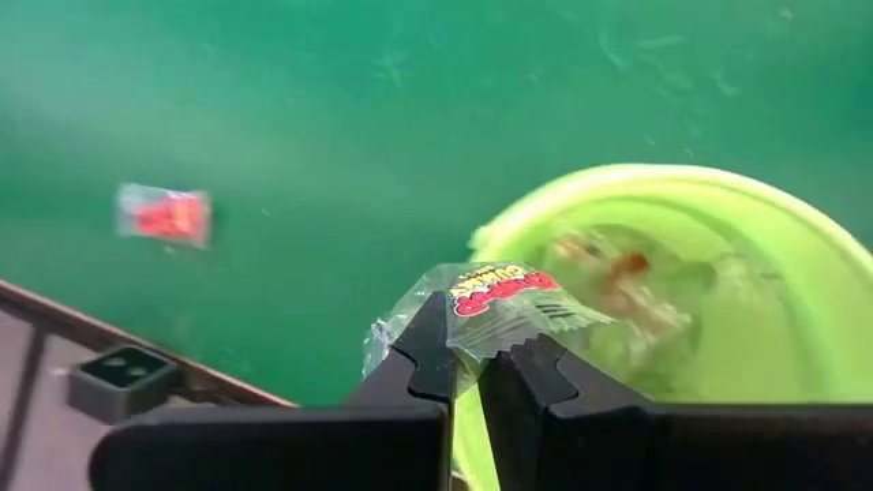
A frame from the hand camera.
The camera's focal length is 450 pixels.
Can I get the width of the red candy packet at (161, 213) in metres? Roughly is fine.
Best guess: 0.03m.
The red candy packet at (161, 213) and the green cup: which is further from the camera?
The red candy packet is deeper.
